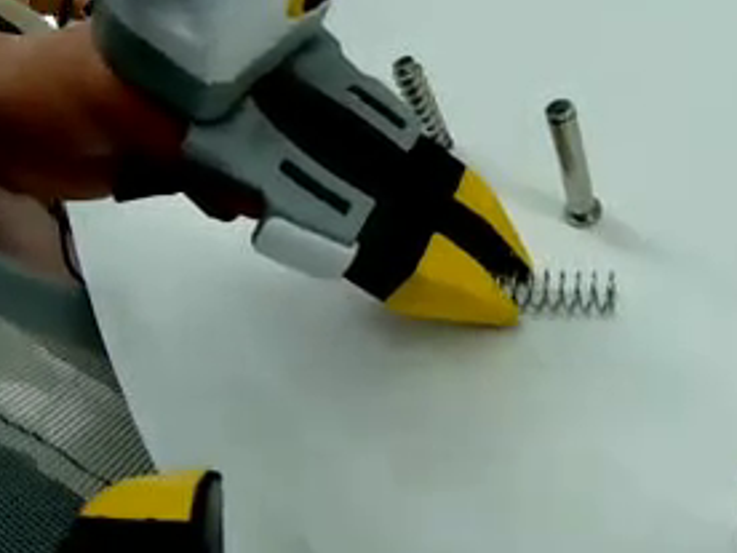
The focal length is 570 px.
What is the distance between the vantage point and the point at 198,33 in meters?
0.14

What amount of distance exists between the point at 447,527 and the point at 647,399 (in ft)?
0.26

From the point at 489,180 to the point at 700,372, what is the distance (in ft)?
0.47

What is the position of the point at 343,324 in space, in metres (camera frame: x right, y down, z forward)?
(-0.012, 0.022, 0.253)

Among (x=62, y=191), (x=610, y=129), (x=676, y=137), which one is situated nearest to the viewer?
(x=62, y=191)

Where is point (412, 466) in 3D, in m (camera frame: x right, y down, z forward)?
(0.014, 0.069, 0.196)

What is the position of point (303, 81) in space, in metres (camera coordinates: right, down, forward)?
(-0.026, -0.069, 0.195)

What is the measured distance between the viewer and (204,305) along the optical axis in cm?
30.4

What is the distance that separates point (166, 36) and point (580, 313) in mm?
171

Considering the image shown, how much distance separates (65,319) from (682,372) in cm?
38.3

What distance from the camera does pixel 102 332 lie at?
335 millimetres

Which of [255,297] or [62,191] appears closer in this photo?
[62,191]

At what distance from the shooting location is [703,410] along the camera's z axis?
0.518 ft

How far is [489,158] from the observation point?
28.1cm

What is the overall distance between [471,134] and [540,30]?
115mm

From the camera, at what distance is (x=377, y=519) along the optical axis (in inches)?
7.40

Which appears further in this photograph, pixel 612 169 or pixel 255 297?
pixel 255 297

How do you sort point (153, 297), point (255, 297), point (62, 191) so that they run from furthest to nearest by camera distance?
point (153, 297), point (255, 297), point (62, 191)

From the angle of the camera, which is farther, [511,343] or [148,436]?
[148,436]

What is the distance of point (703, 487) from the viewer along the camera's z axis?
143 mm

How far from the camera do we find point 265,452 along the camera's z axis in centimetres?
22.7

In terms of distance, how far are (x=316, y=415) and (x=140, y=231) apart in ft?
0.78

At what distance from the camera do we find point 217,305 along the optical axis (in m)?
0.30
